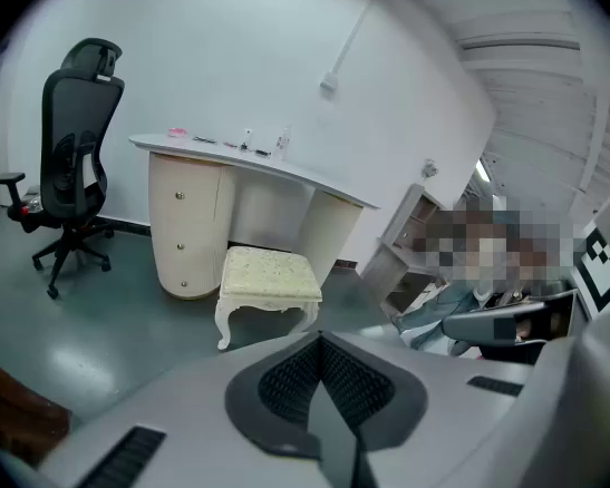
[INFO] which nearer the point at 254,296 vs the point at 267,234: The point at 254,296
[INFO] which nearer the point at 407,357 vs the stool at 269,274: The point at 407,357
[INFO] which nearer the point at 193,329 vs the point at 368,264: The point at 193,329
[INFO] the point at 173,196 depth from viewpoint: 512 millimetres
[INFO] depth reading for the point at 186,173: 491 millimetres
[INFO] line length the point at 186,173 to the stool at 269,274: 454 millimetres
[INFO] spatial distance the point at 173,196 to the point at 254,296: 457 millimetres
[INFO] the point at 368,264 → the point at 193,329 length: 1566 millimetres
